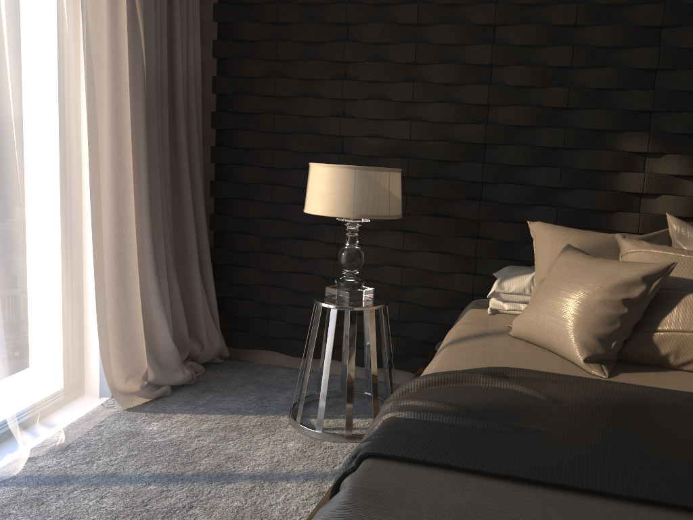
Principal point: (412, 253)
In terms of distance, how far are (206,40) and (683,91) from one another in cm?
263

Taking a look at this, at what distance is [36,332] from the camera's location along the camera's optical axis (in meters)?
2.37

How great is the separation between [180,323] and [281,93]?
54.5 inches

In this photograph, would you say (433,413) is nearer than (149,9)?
Yes

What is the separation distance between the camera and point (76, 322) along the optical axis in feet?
8.62

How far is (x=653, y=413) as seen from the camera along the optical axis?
1.59 meters

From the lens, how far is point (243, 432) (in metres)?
2.72

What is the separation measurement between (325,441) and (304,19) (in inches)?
87.7

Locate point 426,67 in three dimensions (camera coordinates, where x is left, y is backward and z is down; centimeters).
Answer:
(-8, -315, -99)

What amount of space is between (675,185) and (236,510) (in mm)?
2431

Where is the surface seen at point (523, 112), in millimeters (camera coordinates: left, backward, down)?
(-567, -3024, -721)

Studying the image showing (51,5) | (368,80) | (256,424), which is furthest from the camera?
(368,80)

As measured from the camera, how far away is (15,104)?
218 cm

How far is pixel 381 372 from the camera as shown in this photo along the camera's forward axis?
348 cm

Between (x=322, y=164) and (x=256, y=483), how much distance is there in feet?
4.37

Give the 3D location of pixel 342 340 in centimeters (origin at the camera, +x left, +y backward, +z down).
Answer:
(40, -343, 50)

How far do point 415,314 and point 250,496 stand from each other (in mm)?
1386

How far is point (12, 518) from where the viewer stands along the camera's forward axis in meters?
1.99

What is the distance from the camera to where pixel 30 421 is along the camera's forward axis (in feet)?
7.71

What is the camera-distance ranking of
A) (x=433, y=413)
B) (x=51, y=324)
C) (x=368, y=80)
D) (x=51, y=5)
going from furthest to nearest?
(x=368, y=80) > (x=51, y=324) > (x=51, y=5) > (x=433, y=413)

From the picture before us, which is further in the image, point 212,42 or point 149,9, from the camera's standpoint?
point 212,42

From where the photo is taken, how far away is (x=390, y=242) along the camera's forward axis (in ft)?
10.8
